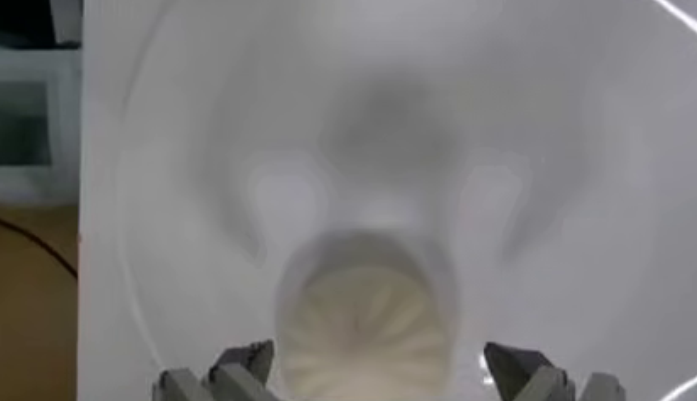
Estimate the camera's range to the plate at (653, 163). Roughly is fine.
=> 278 millimeters.
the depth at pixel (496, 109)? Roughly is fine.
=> 282 millimeters.
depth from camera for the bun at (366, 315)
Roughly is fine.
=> 243 millimeters.
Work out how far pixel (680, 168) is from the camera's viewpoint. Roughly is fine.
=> 276 millimeters.
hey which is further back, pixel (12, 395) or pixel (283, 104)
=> Pixel (12, 395).
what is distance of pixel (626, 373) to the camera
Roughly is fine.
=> 274 millimeters.
